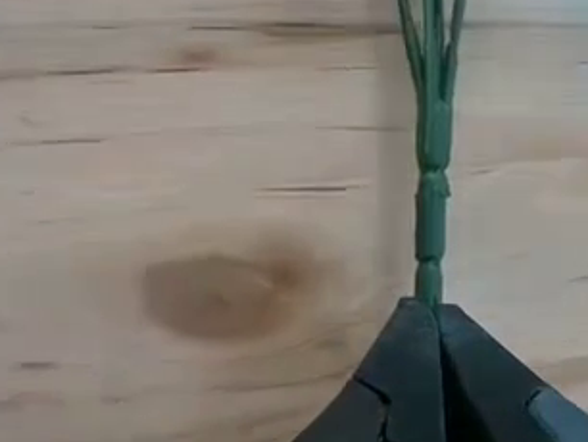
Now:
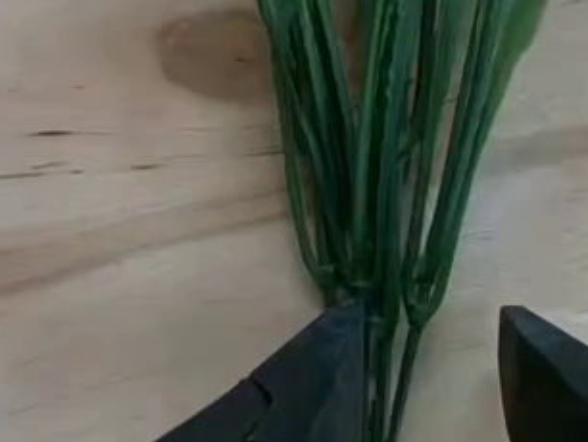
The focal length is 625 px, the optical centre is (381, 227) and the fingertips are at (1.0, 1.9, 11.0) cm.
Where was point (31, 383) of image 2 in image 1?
out of view
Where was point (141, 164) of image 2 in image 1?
[118, 396]
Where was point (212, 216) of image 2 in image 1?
out of view
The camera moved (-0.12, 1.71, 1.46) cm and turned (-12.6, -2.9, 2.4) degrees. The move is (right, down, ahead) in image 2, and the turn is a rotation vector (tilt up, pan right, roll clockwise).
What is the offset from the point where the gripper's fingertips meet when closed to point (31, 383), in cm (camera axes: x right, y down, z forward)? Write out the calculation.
Same point in image 1: out of view, so can't triangulate
Depth by eye ≈ 10.1 cm
Right of the camera = (x − centre x) × depth ÷ focal length = (31 − 381) × 10.1 ÷ 625 = -5.7 cm
Down from the camera = (y − centre y) × depth ÷ focal length = (383 − 227) × 10.1 ÷ 625 = 2.5 cm
Offset = (right, down, depth) − fingertips = (-5.7, 2.5, 10.1) − (1.0, 1.9, 11.0) = (-6.7, 0.6, -0.9) cm
Between the fingers? no
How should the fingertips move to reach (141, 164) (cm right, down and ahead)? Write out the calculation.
Same point in image 1: (118, 396)
Lens distortion: small
Without the rotation = (118, 396) rotated by (12.6, 2.9, -2.4) degrees = (167, 262)
Disparity in y = 262 − 164 = 98 px
Pixels from centre = 262 − 227 = 35 px
Depth = (focal length × move down − pixels from centre × move ahead) ÷ disparity = (625 × 1.71 − 35 × 1.46) ÷ 98 = (1068.75 − 51.1) ÷ 98 = 1017.65 ÷ 98 = 10.4 cm
Right of the camera = (x − centre x) × depth ÷ focal length = (141 − 381) × 10.4 ÷ 625 = -4.0 cm
Down from the camera = (y − centre y) × depth ÷ focal length = (164 − 227) × 10.4 ÷ 625 = -1.0 cm
Offset = (right, down, depth) − fingertips = (-4.0, -1.0, 10.4) − (1.0, 1.9, 11.0) = (-5.0, -2.9, -0.6) cm
Between the fingers? no
